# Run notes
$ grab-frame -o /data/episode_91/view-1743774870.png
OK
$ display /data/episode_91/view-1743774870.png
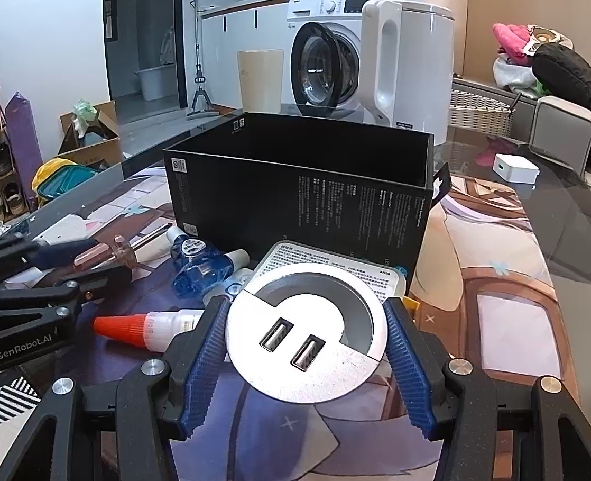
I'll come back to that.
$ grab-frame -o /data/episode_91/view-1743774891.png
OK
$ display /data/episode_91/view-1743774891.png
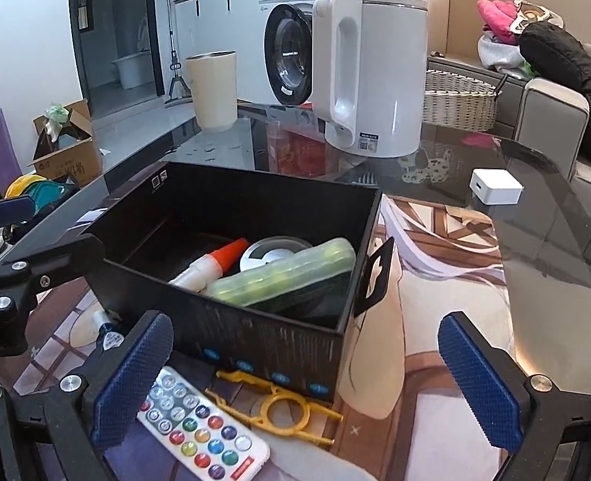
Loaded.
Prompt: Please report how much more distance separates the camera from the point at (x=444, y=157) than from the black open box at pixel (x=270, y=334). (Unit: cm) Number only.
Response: 28.0

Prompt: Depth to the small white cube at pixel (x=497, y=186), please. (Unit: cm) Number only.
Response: 31.3

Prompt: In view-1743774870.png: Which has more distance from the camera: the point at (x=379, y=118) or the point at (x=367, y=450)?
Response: point at (x=379, y=118)

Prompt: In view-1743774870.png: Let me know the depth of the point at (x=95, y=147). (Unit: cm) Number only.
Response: 124.8

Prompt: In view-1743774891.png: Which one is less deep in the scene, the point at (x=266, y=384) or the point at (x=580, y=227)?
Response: point at (x=266, y=384)

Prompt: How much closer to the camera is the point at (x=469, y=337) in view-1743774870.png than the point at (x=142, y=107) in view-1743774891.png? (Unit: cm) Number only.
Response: 206.1

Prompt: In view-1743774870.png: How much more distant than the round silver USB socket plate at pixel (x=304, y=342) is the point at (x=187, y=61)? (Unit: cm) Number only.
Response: 210.2

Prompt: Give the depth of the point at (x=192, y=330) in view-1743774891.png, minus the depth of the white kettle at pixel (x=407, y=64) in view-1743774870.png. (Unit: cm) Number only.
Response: -22.9

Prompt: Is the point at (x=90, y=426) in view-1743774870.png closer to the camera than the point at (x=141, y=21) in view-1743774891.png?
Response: yes

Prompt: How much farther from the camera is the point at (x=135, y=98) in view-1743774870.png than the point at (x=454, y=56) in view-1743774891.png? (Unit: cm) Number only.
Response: 219.5

